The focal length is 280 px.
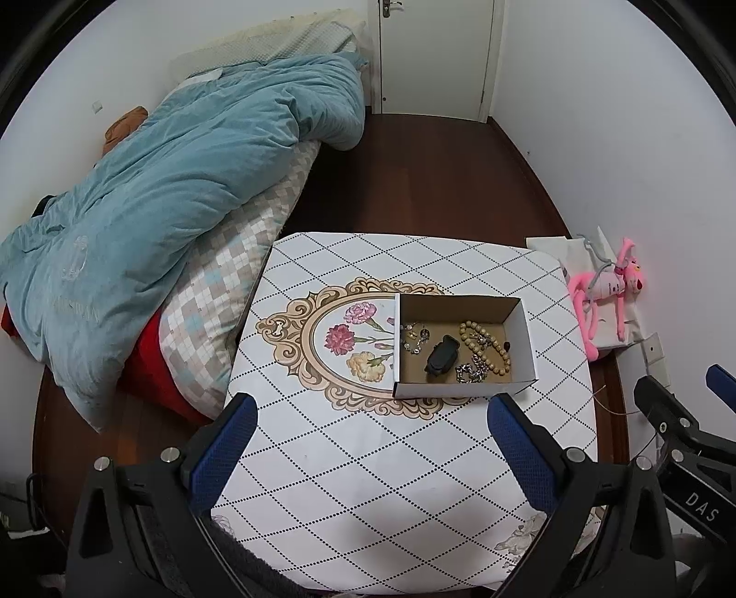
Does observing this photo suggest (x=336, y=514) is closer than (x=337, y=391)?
Yes

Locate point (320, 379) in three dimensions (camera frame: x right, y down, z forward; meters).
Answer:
(-0.069, 0.092, 0.381)

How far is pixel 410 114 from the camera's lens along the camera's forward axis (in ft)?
6.05

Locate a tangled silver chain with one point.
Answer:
(469, 373)

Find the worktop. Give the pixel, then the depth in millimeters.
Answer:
(368,460), 324 millimeters

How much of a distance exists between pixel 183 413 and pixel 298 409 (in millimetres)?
331

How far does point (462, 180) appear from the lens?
4.390 ft

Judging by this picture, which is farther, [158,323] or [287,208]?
[287,208]

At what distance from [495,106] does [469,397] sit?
2282 millimetres

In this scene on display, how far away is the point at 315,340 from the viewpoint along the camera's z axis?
411 mm

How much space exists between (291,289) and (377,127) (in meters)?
1.79

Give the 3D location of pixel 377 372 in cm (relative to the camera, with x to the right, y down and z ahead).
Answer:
(1.0, 8.2, 38.5)

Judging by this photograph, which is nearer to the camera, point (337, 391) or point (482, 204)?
point (337, 391)

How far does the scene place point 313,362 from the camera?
0.39 meters

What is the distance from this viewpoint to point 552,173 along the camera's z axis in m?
1.09

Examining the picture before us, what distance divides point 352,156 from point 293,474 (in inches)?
63.64

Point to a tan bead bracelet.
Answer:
(488, 345)

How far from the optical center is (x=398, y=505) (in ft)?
0.96

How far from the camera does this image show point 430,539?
26.6 centimetres

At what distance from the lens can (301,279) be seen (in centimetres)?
46.8
